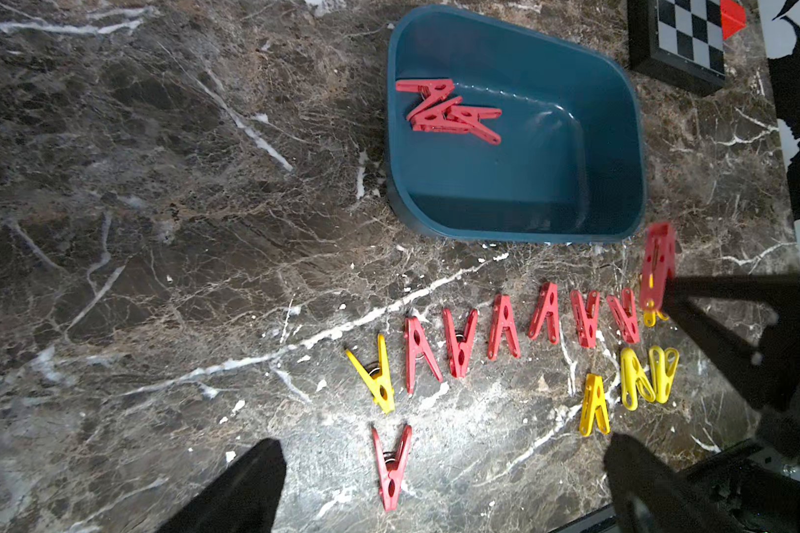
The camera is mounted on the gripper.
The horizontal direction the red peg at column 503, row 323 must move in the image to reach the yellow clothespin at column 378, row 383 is left.
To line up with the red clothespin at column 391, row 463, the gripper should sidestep left.
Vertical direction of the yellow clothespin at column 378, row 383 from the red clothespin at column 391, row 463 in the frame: up
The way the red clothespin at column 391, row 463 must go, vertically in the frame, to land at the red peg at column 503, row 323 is up.
